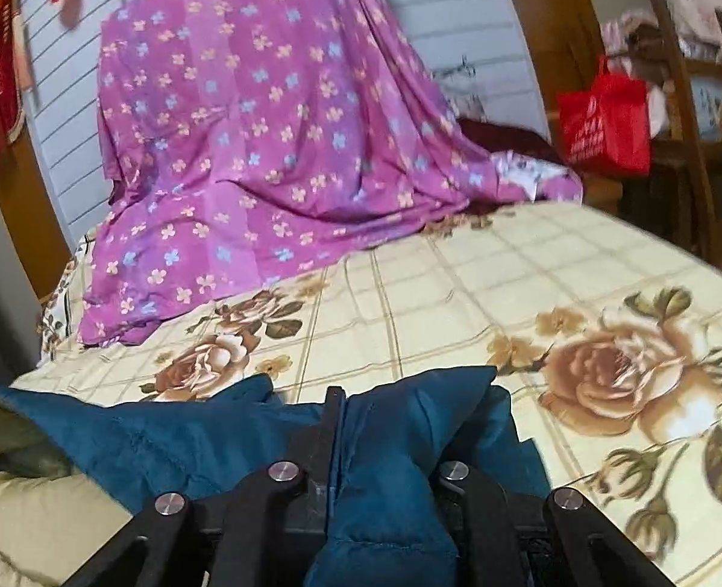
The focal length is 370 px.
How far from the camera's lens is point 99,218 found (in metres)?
1.074

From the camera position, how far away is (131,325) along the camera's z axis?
0.705 m

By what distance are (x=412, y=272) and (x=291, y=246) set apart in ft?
1.447

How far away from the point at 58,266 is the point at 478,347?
151.9cm

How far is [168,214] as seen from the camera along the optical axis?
805 mm

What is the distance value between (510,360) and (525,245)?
10.75 inches

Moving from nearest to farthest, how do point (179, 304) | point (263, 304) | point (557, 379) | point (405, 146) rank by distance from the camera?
1. point (557, 379)
2. point (263, 304)
3. point (179, 304)
4. point (405, 146)

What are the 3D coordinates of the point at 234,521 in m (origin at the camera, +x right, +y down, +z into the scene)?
(-0.025, 0.046, 0.061)

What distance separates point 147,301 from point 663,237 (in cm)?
134.8

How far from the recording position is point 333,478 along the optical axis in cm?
8.1

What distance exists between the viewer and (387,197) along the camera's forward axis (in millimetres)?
899

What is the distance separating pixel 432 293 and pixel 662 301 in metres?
0.284

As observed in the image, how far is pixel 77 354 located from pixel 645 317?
1.091 m

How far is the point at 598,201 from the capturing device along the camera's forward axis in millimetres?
785

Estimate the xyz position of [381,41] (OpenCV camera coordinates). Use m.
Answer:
(0.051, -0.621, 0.765)

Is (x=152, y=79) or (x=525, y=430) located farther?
(x=152, y=79)

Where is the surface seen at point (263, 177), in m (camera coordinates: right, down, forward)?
(-0.249, -0.296, 0.894)

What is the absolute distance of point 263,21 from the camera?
76.7 centimetres

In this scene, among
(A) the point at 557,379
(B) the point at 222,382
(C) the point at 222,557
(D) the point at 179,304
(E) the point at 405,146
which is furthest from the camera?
(E) the point at 405,146

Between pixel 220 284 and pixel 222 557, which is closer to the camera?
pixel 222 557

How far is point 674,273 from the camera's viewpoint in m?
0.325

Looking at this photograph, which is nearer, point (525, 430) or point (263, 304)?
point (525, 430)

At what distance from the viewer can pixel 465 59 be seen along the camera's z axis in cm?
93.3
